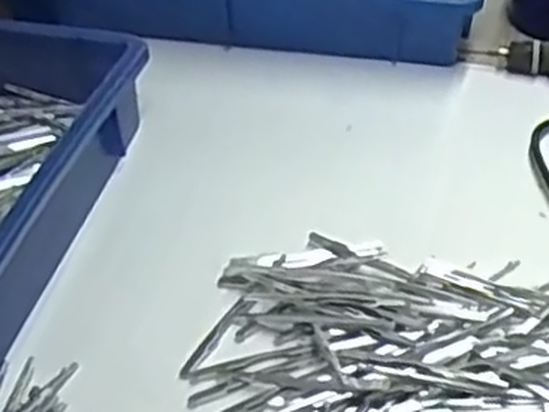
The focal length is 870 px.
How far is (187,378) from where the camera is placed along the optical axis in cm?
53.2

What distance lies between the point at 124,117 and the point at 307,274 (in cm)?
21.2

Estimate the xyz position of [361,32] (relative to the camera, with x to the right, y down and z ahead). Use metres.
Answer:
(0.076, -0.151, 0.753)

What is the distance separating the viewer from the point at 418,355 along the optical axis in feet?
1.69

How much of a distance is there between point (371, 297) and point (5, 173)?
0.944 ft

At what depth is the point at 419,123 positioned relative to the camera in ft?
2.36

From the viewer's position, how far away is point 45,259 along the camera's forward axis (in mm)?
593

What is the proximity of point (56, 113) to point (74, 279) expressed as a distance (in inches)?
6.57

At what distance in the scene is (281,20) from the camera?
768 millimetres

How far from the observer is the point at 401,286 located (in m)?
0.56

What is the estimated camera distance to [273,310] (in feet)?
1.85

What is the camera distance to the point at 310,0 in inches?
29.48

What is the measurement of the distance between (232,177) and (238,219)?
37 millimetres

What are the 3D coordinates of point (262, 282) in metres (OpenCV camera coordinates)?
(-0.006, 0.050, 0.577)

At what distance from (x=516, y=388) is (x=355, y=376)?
0.311 ft

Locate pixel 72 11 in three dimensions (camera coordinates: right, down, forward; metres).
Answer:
(-0.176, -0.173, 0.811)

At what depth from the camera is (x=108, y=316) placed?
583 mm
